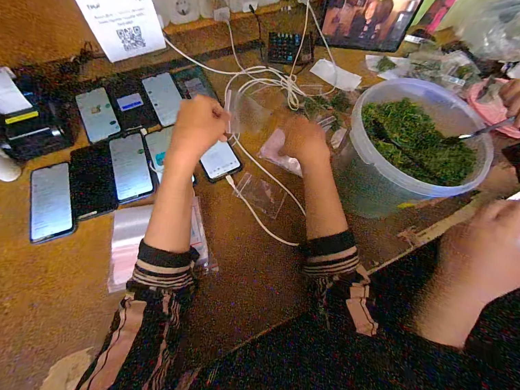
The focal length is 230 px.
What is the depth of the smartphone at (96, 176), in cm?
47.0
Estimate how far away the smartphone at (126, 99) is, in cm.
54.8
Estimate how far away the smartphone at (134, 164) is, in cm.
49.3
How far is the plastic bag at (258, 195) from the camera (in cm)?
47.6
